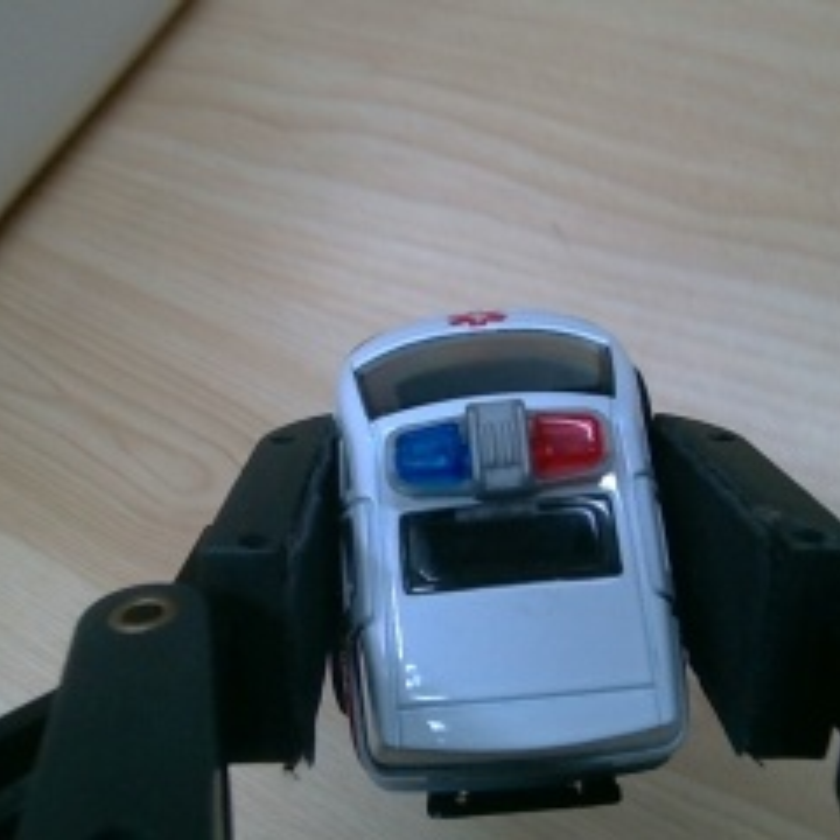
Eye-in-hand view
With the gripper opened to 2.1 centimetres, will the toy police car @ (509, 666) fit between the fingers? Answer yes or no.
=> no
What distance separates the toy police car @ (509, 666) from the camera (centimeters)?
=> Close to 7.9 centimetres.
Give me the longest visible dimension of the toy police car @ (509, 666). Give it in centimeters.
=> Looks like 5.5 centimetres.
